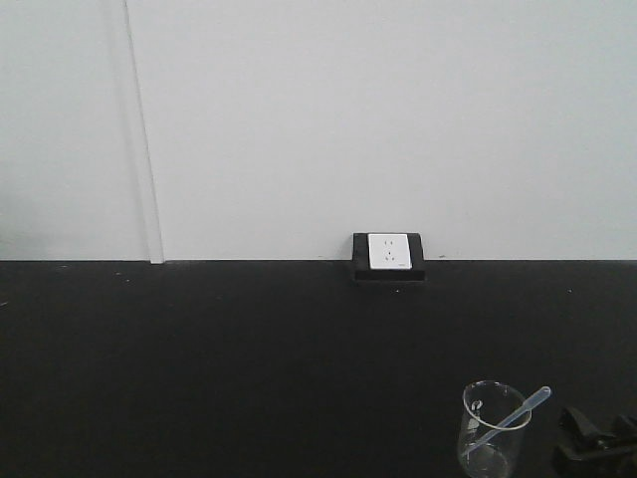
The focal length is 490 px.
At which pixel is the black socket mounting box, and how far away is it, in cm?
(378, 256), 102.7 cm
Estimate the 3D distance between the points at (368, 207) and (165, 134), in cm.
44.5
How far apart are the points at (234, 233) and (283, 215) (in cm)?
11.6
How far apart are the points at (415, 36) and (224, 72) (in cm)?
36.6
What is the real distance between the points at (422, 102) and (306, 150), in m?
0.250
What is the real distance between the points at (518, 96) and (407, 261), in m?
0.393
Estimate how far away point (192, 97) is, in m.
0.955
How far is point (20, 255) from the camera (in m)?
1.086
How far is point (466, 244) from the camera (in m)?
1.089
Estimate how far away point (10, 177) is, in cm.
101.7
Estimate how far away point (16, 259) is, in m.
1.090
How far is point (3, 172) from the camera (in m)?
1.012
